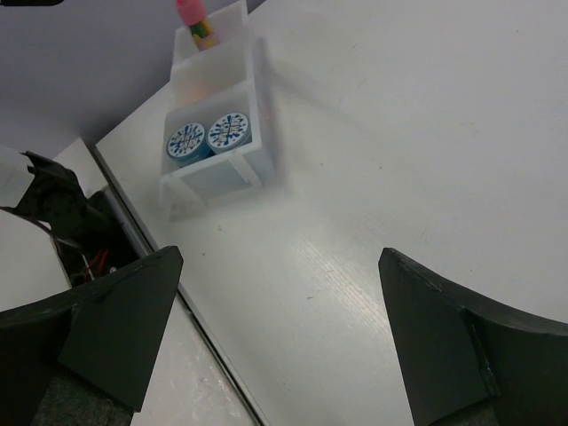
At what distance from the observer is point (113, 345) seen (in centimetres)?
9.6

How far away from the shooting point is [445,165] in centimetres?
39.8

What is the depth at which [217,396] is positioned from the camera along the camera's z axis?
354mm

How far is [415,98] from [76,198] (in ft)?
1.514

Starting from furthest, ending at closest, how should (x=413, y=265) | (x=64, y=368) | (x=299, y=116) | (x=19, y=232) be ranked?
1. (x=19, y=232)
2. (x=299, y=116)
3. (x=413, y=265)
4. (x=64, y=368)

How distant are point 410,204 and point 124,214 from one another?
1.398 feet

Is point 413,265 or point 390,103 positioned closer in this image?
point 413,265

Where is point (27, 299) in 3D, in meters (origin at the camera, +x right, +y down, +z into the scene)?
(-0.408, 0.138, 0.532)

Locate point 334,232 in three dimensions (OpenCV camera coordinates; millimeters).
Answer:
(49, 25, 405)

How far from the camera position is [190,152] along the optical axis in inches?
17.90

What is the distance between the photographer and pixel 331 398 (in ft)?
1.048

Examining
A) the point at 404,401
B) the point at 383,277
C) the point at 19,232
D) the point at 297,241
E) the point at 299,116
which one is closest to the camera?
the point at 383,277

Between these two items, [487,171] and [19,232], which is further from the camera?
[19,232]

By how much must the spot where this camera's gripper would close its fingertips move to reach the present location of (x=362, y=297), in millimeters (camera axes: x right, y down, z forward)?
(78, 70, 207)

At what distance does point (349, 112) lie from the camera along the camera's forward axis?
1.611 ft

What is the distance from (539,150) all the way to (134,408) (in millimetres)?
426

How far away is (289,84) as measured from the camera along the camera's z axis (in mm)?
567

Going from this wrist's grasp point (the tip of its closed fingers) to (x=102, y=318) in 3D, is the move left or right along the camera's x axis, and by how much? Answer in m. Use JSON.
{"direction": "left", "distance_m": 0.044}

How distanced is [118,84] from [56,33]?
127 mm

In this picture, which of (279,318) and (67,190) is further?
(67,190)

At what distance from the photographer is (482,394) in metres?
0.069

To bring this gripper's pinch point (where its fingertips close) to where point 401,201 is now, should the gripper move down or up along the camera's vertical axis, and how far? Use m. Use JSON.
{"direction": "up", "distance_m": 0.030}

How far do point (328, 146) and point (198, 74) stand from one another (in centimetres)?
26.7

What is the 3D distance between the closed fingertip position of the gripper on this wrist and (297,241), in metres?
0.267

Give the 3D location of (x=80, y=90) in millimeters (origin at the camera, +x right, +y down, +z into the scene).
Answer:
(-406, -230, 661)

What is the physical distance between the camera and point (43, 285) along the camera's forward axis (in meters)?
0.535
